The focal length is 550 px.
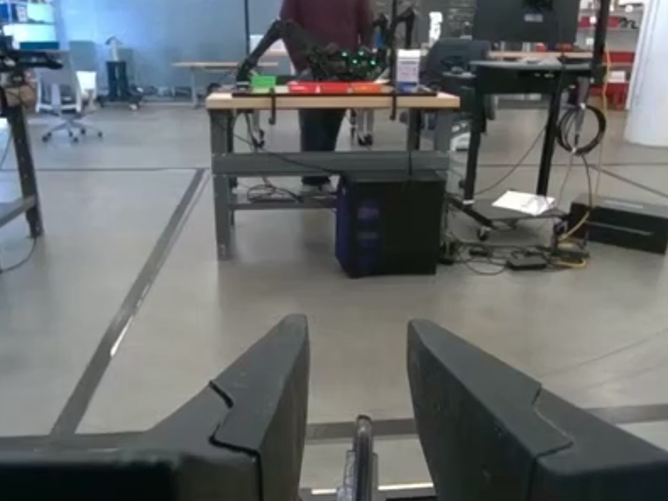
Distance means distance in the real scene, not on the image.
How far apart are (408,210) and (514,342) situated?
69.0 centimetres

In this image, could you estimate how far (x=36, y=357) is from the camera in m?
1.659

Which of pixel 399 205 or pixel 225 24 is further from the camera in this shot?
pixel 225 24

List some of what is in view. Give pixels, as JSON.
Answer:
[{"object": "person", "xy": [332, 2]}]

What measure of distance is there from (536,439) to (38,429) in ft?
5.181

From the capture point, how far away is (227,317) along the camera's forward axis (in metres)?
1.939

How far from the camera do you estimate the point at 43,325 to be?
184.6 centimetres

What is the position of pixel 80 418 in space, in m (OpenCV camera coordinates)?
(-0.663, 0.440, 1.401)

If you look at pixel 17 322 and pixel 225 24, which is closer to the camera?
pixel 17 322

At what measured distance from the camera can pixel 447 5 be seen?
12.477ft

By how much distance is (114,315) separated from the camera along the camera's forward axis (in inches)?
75.38

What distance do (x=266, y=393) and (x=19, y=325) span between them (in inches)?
82.19

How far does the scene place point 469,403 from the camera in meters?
0.076

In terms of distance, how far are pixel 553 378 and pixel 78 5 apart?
424.2 centimetres

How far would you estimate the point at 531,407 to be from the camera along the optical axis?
2.76 inches

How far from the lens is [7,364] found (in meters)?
1.627

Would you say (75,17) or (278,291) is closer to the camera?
(278,291)

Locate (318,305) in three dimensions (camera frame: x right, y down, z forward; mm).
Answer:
(-59, 204, 2045)
